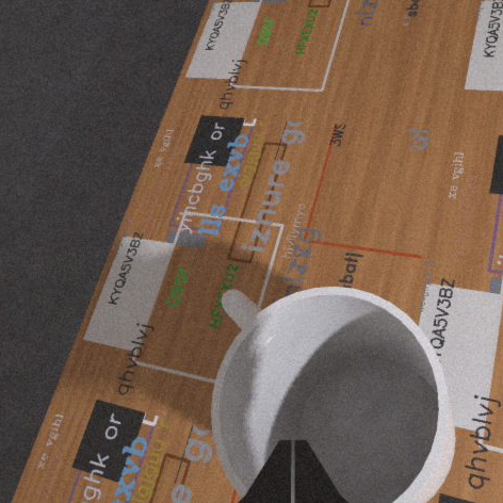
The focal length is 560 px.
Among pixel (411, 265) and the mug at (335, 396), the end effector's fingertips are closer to the mug at (335, 396).
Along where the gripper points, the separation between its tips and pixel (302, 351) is 9.2 centimeters.
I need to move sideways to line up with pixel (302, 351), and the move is 0.4 centimeters right.
